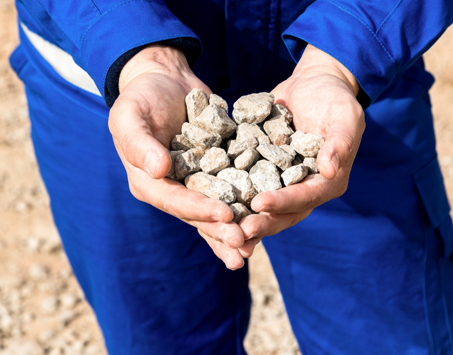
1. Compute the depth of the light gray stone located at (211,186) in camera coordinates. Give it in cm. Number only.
56.5
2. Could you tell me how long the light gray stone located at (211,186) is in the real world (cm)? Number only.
4.1
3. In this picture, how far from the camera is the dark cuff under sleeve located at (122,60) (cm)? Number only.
58.8
